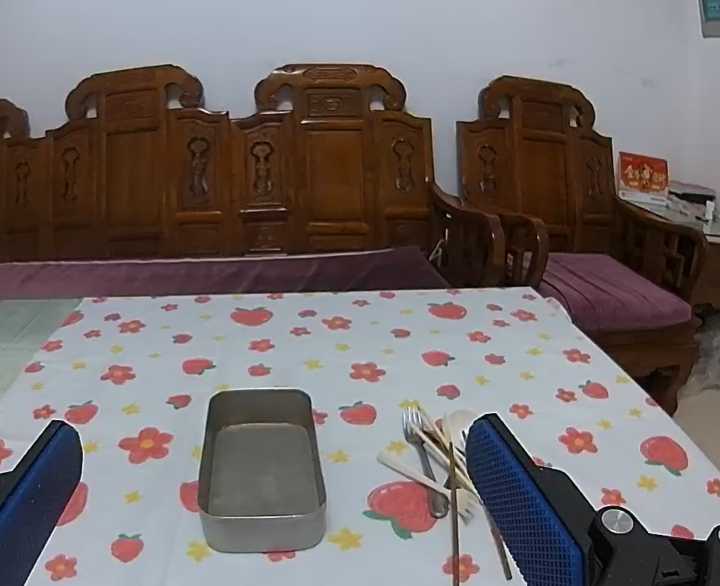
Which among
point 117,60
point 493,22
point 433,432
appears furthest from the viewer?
point 493,22

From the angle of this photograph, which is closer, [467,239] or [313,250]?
[467,239]

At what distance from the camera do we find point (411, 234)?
164.9cm

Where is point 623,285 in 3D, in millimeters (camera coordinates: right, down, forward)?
(860, -21, 1373)

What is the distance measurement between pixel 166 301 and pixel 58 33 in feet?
4.164

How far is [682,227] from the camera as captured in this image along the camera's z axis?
1.344 metres

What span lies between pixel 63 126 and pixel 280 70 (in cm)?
82.5

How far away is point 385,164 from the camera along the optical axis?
161.1 cm

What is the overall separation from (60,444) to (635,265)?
6.216 feet

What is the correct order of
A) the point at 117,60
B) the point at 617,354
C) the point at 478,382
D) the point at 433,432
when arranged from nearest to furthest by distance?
1. the point at 433,432
2. the point at 478,382
3. the point at 617,354
4. the point at 117,60

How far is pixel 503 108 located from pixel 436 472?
151.6 centimetres

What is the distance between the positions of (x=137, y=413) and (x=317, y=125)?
124.0 centimetres

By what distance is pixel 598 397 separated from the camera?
2.197 ft

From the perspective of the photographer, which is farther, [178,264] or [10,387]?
[178,264]

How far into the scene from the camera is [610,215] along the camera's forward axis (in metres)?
1.738

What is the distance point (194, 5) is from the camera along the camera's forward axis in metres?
1.381

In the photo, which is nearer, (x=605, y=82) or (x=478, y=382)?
(x=478, y=382)

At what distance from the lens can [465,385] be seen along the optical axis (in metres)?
0.701

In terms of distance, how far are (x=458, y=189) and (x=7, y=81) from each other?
1810mm

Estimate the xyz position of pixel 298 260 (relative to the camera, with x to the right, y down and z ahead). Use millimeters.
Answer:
(-197, -106, 1518)

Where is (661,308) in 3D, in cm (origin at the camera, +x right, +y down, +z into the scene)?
(92.0, 4.6, 123.0)

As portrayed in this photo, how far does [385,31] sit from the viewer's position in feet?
4.979

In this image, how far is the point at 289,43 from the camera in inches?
58.52
